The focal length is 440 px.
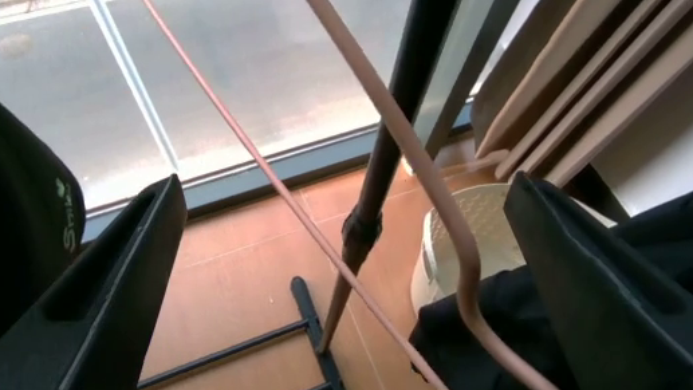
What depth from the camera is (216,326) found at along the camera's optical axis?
1104mm

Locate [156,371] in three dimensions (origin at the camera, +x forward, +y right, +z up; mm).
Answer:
(1038, -474, -441)

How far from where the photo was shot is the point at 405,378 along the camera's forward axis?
3.589 ft

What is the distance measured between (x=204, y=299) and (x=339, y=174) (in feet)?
1.842

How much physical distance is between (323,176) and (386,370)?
60.4 centimetres

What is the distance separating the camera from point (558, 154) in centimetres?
123.7

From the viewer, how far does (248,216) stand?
4.219 ft

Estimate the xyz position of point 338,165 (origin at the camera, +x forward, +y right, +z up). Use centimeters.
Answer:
(137.6, -2.9, 9.2)

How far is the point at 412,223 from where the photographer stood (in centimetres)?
134.0

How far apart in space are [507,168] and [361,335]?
69.6cm

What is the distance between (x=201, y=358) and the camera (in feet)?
3.434

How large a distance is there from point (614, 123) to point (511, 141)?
31.9 centimetres

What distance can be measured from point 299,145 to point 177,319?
2.046ft

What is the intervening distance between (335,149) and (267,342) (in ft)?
2.045

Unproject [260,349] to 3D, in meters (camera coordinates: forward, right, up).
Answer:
(1.086, -0.220, -0.393)

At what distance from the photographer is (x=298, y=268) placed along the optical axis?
1.213 meters

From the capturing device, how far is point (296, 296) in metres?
1.143

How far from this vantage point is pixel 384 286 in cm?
121.8
